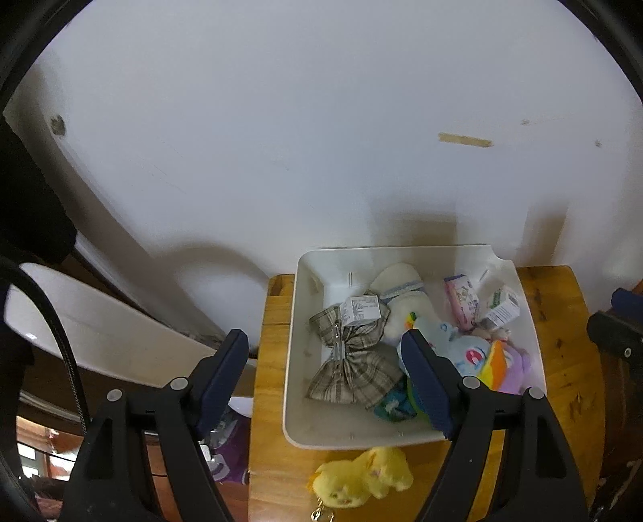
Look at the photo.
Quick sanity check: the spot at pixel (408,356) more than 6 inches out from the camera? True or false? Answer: False.
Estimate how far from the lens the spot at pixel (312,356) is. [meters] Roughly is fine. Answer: Approx. 0.31 meters.
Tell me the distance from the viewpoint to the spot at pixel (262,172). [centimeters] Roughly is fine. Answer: Approx. 24 centimeters.
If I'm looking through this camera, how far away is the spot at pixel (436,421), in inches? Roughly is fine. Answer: Approx. 3 inches.
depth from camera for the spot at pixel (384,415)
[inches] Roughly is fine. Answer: Approx. 9 inches.
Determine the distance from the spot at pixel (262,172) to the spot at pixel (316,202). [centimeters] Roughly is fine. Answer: Approx. 7 centimeters.
